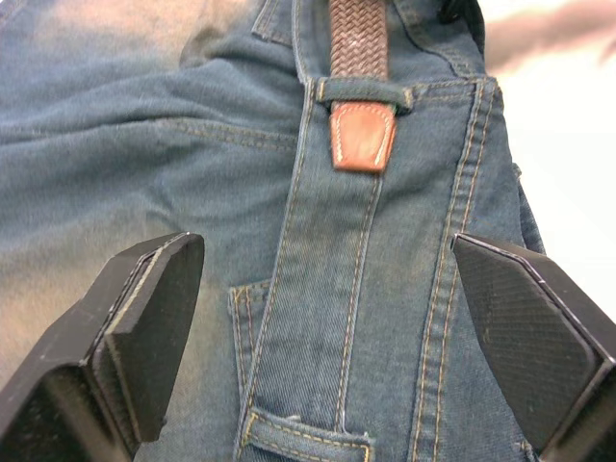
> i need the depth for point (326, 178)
It's 17.9 cm away.
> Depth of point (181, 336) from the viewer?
Roughly 8.3 cm from the viewpoint.
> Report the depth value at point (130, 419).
The camera is 6.4 cm from point (130, 419).
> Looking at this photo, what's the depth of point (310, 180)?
Maybe 17.9 cm.
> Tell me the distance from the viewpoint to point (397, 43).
The depth is 21.7 cm.
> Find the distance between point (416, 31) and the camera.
22.1 cm, roughly.
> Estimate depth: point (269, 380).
Looks like 15.9 cm.
